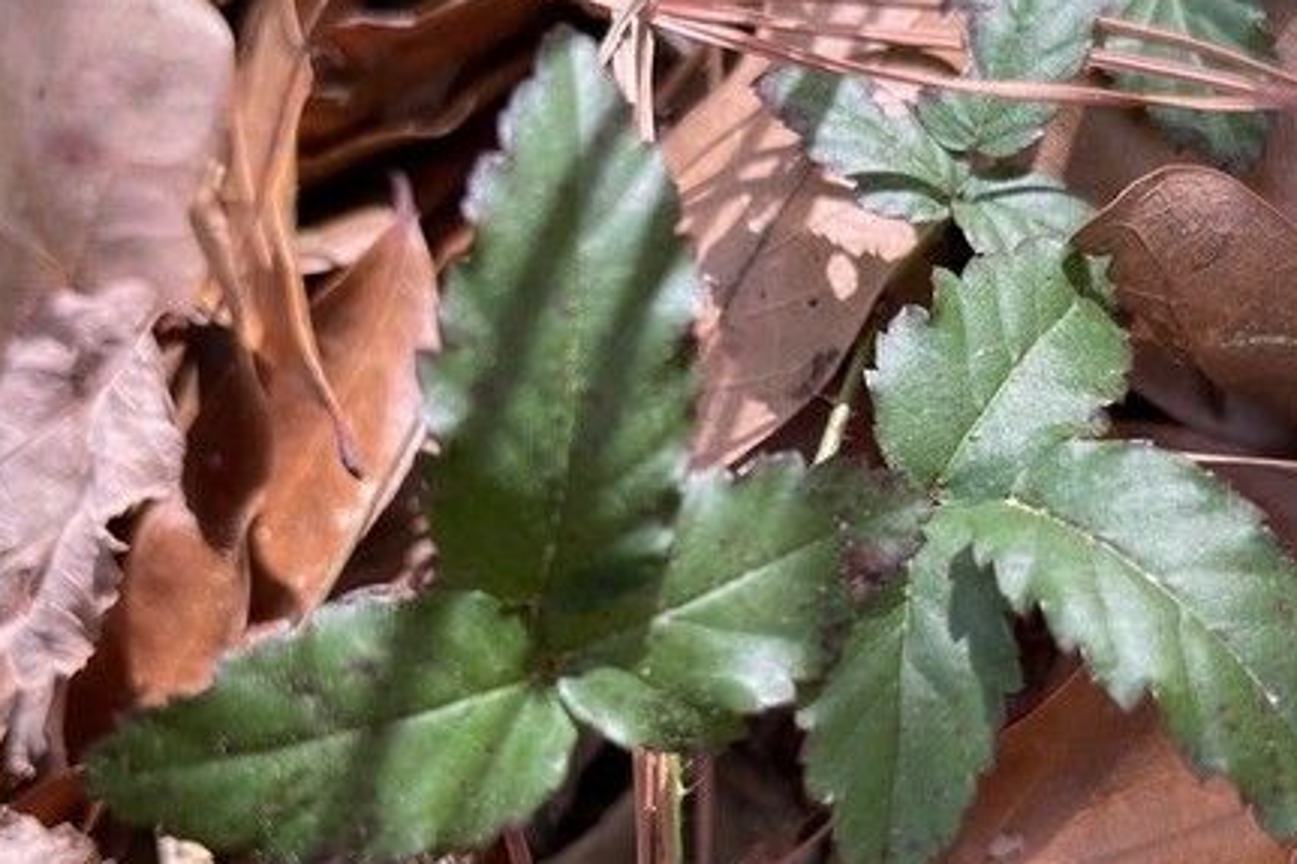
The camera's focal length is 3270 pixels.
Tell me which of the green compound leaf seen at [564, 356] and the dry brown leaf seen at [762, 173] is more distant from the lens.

the dry brown leaf

